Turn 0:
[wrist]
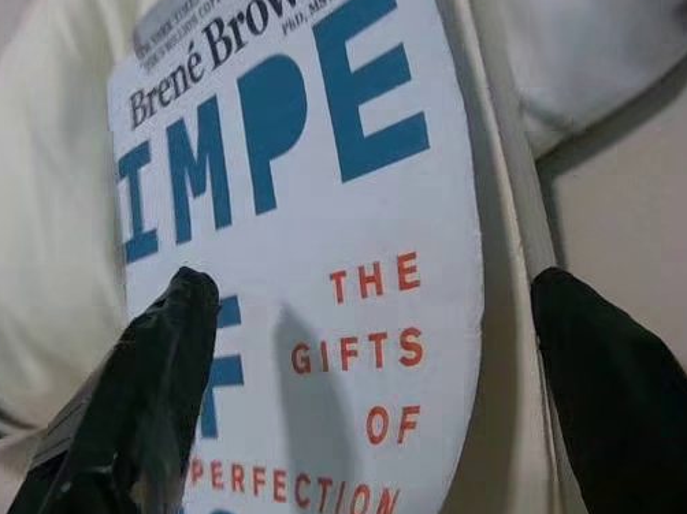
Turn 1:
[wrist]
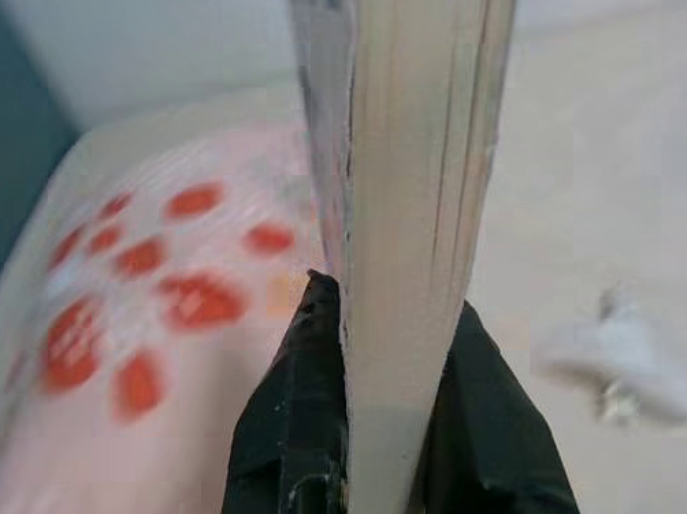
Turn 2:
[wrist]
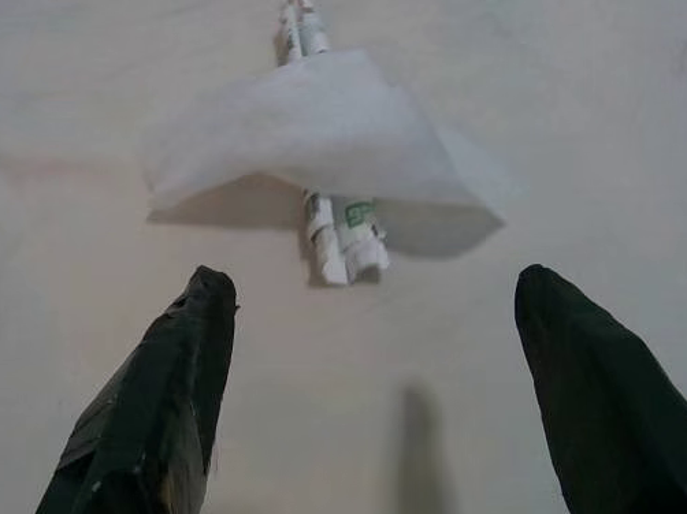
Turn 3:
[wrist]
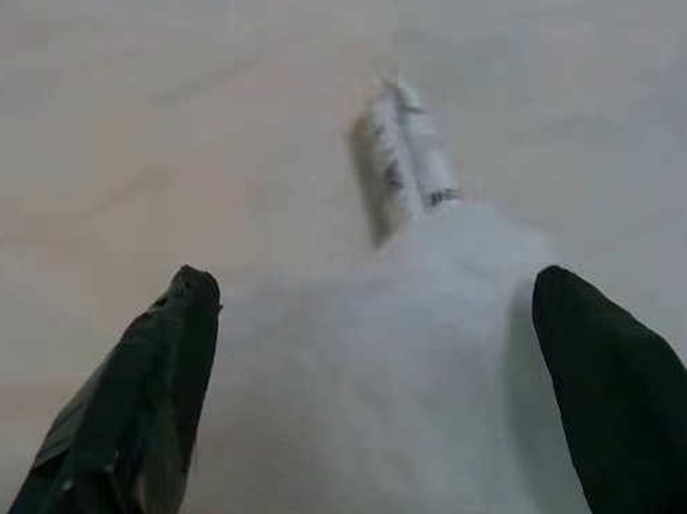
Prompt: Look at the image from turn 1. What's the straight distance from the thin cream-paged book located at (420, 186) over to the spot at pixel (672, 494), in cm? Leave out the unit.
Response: 47.2

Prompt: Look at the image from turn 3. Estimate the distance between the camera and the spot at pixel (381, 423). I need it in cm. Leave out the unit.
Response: 10.0

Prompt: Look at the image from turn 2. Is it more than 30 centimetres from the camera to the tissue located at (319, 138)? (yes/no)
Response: No

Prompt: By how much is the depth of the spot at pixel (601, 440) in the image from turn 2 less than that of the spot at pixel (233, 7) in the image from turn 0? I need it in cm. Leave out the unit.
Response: 7.6

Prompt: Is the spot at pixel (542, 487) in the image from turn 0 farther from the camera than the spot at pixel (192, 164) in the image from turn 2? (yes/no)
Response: No

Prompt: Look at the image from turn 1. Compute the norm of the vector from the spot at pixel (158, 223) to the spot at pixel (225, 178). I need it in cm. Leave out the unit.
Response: 8.9

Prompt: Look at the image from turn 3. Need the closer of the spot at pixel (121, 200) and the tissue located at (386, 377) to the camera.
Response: tissue located at (386, 377)

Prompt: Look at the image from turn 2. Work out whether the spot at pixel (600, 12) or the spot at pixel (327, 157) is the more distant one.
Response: spot at pixel (600, 12)

